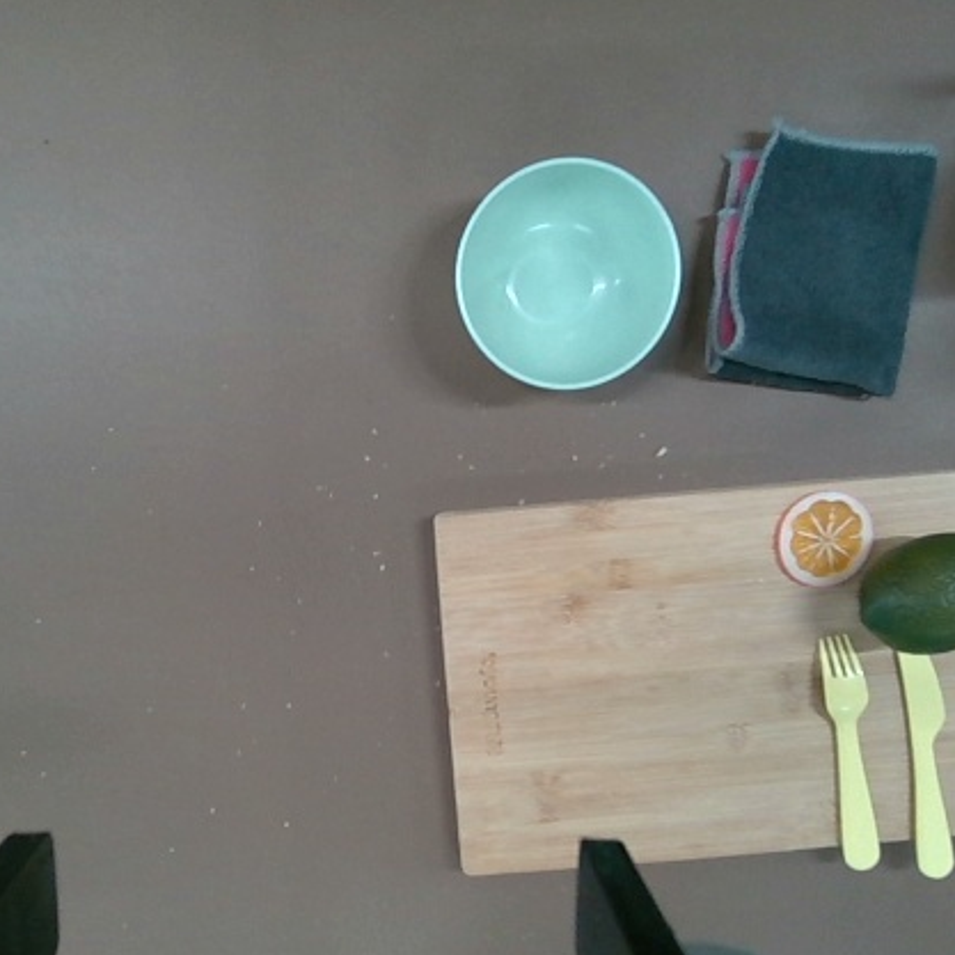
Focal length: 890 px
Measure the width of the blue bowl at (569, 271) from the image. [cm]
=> 11.9 cm.
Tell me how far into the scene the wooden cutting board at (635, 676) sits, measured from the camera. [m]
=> 0.550 m.
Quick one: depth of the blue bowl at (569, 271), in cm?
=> 50.9 cm.
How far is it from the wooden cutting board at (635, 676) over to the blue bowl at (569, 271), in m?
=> 0.248 m.
